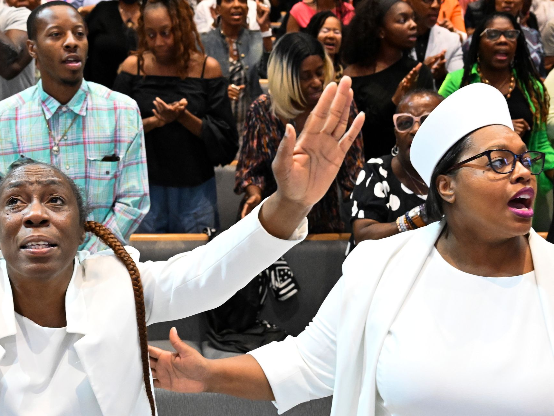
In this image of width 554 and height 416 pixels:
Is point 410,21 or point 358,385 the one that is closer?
point 358,385

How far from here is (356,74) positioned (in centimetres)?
412

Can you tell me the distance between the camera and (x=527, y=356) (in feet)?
5.61

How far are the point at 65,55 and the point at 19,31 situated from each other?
115 cm

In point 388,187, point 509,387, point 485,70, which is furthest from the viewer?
point 485,70

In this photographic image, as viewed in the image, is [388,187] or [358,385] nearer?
[358,385]

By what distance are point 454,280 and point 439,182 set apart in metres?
0.22

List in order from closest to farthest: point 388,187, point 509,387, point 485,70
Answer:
point 509,387, point 388,187, point 485,70

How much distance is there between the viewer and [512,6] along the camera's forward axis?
5105 millimetres

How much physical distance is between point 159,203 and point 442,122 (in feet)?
7.69

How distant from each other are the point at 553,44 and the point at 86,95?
3720 mm

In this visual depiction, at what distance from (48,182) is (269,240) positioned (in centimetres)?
44

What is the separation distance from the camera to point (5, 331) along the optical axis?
1601 mm

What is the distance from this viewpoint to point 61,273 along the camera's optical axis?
1.68m

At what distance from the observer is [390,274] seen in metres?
1.84

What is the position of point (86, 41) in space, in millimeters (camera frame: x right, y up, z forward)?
(-657, 574, 3003)

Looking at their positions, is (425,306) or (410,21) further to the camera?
(410,21)

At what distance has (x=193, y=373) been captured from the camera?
1.84 metres

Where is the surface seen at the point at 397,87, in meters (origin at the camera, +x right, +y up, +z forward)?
(0.54, 0.55, 4.08)

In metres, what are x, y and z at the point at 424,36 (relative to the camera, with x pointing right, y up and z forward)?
(0.82, 0.95, 5.01)

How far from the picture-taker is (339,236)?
3754 mm

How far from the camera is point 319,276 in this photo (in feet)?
12.4

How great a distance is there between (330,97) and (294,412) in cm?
150
